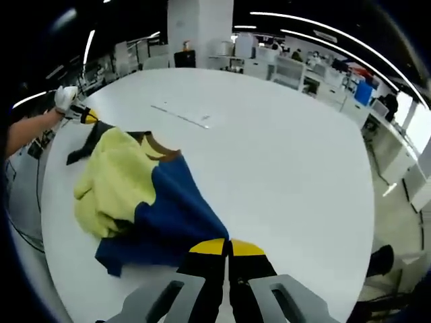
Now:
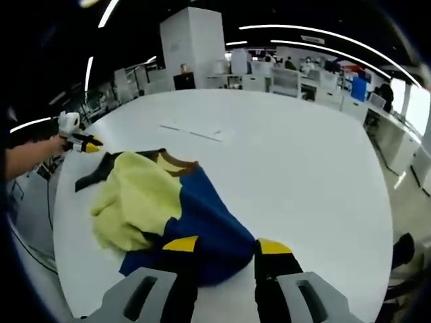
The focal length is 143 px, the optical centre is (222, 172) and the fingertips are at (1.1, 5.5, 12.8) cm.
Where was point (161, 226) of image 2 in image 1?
[132, 213]
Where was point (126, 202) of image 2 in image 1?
[102, 187]
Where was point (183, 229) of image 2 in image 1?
[155, 218]
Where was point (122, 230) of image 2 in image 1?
[99, 215]
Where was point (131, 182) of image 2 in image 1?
[112, 166]
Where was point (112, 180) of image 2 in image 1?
[95, 160]
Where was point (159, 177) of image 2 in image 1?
[138, 163]
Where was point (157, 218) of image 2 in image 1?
[129, 205]
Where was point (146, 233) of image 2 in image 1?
[117, 220]
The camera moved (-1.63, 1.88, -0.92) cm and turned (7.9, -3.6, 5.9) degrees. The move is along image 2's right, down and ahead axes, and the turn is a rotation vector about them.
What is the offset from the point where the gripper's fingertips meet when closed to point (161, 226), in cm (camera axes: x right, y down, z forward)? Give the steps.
Match in image 1: (132, 213)
Lens distortion: too large to triangulate
Estimated depth ≈ 14.6 cm
Right of the camera ≈ -7.0 cm
Down from the camera ≈ 6.3 cm
Offset = (right, down, depth) − fingertips = (-7.0, 6.3, 14.6) − (1.1, 5.5, 12.8) = (-8.1, 0.8, 1.8) cm
Between the fingers? no
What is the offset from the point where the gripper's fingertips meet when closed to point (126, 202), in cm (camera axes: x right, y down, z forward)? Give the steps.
Match in image 1: (102, 187)
Lens distortion: too large to triangulate
Estimated depth ≈ 14.6 cm
Right of the camera ≈ -11.9 cm
Down from the camera ≈ 3.8 cm
Offset = (right, down, depth) − fingertips = (-11.9, 3.8, 14.6) − (1.1, 5.5, 12.8) = (-13.0, -1.7, 1.8) cm
Between the fingers? no
